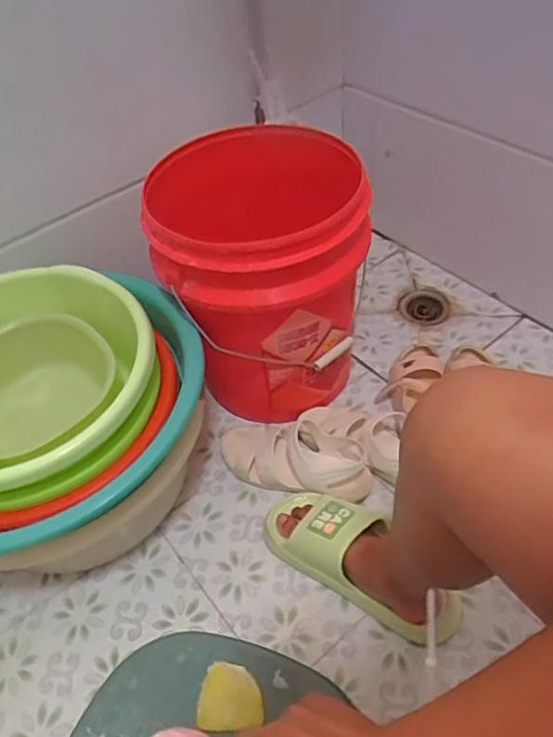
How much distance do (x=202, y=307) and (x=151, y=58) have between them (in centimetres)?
75.7

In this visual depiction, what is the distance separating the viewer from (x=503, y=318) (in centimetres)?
111.6

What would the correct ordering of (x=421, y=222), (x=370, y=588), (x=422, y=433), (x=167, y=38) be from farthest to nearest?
(x=421, y=222) > (x=167, y=38) > (x=370, y=588) > (x=422, y=433)

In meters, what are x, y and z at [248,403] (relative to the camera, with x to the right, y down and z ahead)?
(-0.049, 0.060, 0.978)

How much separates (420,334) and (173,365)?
521 millimetres

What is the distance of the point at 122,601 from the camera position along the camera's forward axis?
793 millimetres

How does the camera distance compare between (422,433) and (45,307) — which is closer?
(422,433)

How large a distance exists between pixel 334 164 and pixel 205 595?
645 millimetres

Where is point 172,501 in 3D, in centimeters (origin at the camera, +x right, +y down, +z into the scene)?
(-16.6, 21.1, 90.3)

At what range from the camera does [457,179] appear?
1125 millimetres

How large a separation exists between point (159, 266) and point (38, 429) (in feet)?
1.137

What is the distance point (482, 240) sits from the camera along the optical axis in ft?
4.028

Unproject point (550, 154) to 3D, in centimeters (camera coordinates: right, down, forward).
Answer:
(43.1, -33.6, 89.6)

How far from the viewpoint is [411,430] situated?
0.408 m

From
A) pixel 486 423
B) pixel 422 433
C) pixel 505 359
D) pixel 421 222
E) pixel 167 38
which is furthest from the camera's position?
pixel 421 222

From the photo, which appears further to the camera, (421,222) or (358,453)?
(421,222)

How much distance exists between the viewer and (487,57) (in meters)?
0.712

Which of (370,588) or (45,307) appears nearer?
(370,588)

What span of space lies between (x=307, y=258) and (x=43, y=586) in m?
0.598

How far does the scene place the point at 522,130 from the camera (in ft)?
2.871

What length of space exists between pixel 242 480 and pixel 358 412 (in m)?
0.218

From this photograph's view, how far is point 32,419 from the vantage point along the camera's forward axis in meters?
0.911

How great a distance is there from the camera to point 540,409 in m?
0.341
